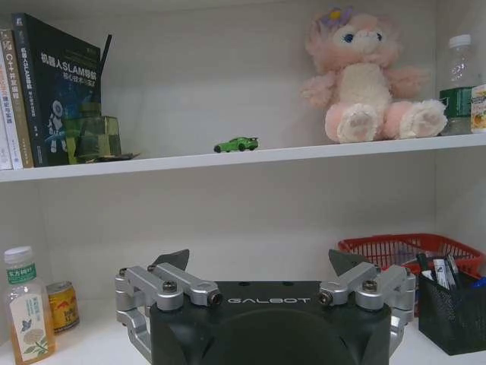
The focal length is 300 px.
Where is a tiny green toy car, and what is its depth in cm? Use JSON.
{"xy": [241, 144], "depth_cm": 51.0}
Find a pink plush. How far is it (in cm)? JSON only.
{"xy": [355, 49], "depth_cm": 55.6}
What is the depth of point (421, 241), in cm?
71.4
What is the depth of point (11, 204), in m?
0.642
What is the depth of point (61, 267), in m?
0.750
